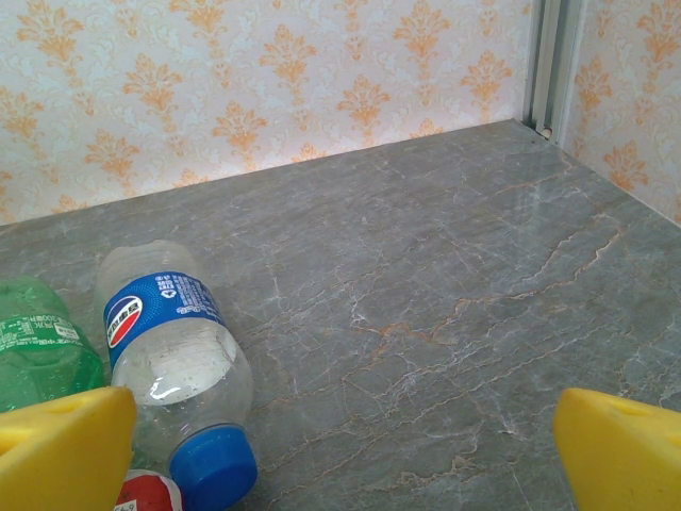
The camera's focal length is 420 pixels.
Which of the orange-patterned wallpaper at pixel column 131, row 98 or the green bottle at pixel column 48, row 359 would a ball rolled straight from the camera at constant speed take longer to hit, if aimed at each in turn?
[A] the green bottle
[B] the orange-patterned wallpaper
[B] the orange-patterned wallpaper
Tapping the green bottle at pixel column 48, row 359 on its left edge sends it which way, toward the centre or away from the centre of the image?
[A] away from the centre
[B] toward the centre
[B] toward the centre
